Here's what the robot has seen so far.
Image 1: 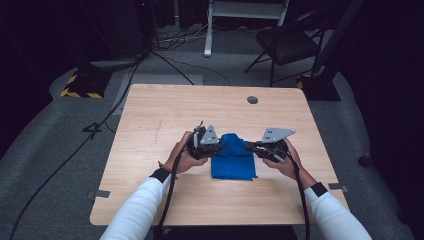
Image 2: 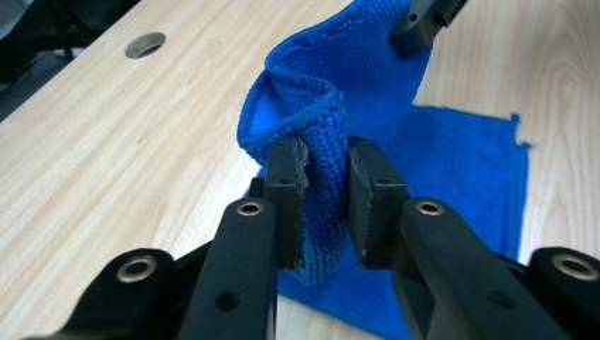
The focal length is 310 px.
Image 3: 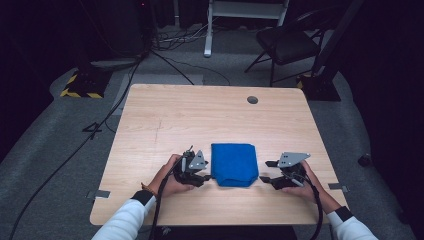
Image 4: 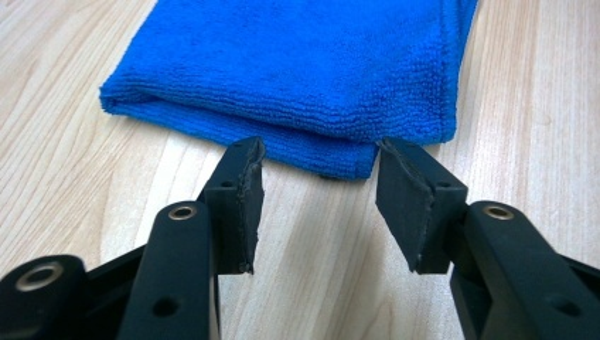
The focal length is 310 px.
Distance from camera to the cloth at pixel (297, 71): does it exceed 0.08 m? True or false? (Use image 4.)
True
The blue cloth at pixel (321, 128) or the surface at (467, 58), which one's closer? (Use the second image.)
The blue cloth at pixel (321, 128)
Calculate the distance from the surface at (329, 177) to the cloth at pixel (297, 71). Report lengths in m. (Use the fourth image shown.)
0.048 m
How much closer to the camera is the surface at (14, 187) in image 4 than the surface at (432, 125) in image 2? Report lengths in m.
0.061 m
